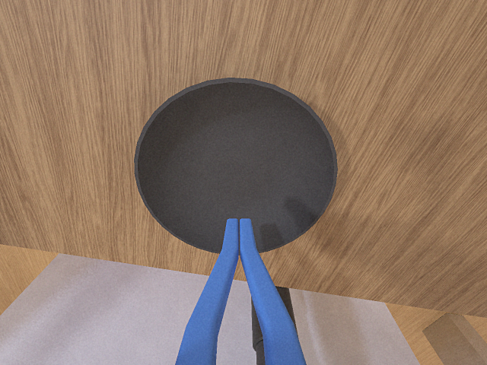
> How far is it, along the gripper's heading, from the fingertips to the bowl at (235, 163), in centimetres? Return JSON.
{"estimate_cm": 8.7}
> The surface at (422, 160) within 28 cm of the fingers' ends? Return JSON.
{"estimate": true}
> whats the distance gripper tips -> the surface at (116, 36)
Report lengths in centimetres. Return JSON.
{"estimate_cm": 17.9}
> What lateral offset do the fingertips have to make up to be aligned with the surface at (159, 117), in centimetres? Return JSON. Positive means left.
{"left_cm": 6.1}
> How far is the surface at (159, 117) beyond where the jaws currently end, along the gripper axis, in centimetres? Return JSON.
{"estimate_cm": 5.6}
